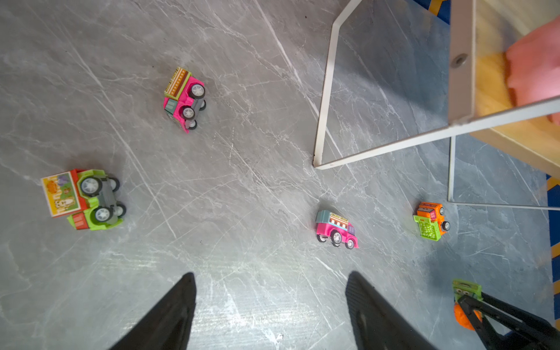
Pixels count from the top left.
1. Width across the pink car, please.
0.032 m
2. What is the length of the pink car at its widest or tallest, whichever is longer?
0.049 m
3. How far does the pink car lie from the point of view of this shot?
0.232 m
